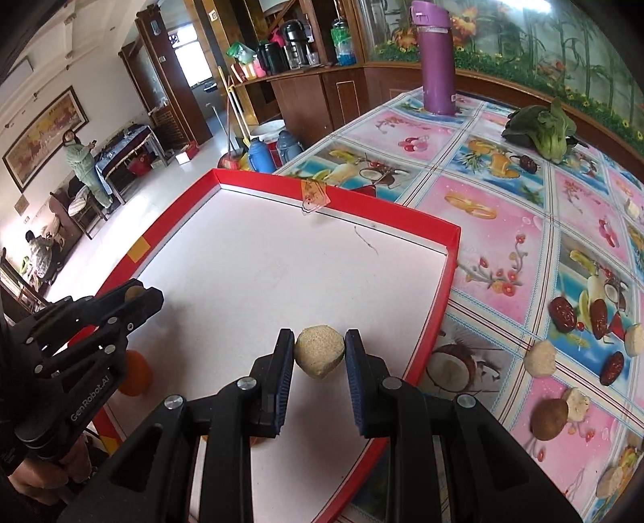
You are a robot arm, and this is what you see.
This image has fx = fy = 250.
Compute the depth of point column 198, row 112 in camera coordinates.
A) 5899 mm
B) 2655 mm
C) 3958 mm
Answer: B
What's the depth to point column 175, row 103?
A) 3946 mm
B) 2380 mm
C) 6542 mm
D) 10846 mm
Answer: B
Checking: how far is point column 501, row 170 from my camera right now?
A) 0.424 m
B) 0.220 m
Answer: B
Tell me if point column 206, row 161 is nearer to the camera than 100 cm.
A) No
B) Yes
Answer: A
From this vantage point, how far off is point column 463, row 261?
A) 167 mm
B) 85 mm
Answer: A
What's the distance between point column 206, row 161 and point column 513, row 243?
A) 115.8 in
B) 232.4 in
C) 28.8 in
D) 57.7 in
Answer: A
